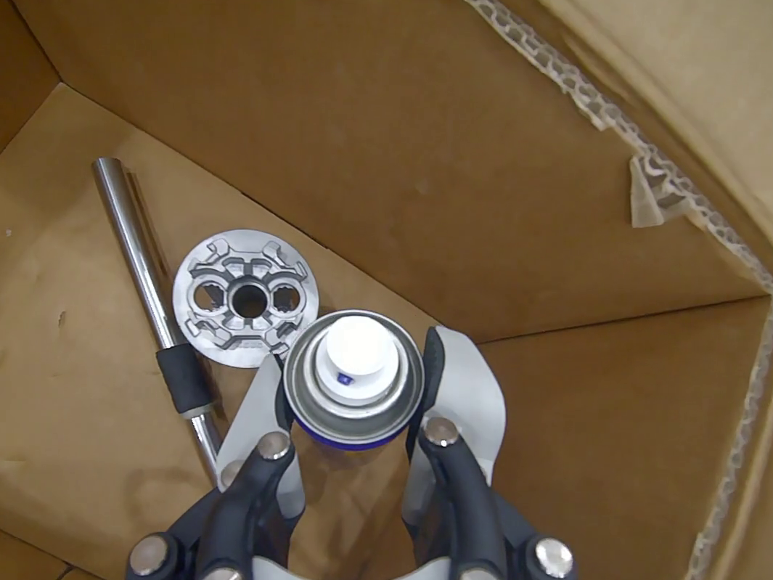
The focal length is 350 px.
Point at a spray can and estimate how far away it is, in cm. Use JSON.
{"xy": [353, 371], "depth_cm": 8.8}
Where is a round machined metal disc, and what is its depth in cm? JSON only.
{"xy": [243, 296], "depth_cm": 15.1}
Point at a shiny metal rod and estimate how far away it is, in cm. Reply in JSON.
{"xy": [131, 227], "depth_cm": 17.4}
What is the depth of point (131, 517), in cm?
18.0
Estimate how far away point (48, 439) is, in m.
0.173
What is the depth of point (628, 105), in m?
0.068
